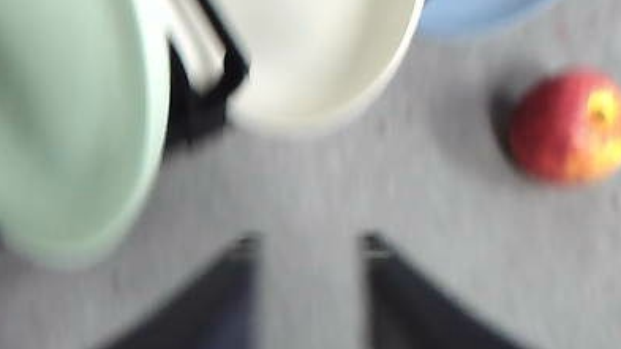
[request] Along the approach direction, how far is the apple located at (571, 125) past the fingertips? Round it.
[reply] About 31 cm, forward only.
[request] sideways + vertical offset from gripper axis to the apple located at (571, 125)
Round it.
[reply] Go 17 cm to the right and 10 cm down.
